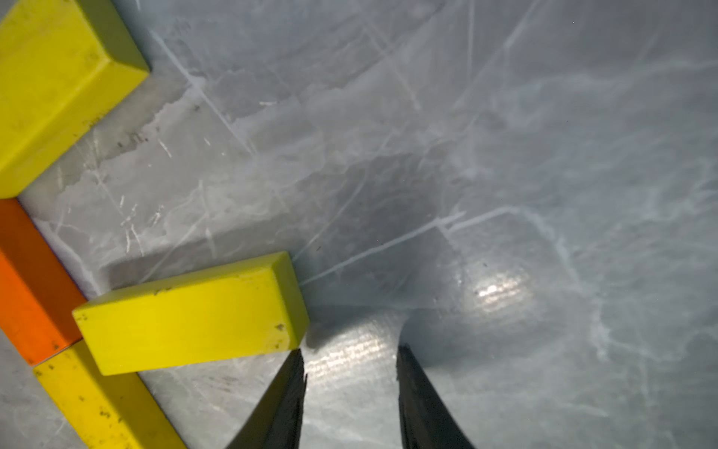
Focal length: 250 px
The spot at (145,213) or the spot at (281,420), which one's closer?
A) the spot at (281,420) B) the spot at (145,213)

A

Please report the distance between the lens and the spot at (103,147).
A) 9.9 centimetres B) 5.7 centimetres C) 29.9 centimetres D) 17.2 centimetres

A

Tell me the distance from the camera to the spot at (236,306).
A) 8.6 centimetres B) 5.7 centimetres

A

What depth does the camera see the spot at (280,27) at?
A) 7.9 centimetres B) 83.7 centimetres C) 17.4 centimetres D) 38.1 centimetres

A

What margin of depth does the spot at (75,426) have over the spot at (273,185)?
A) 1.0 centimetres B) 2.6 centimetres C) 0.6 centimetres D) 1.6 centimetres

B

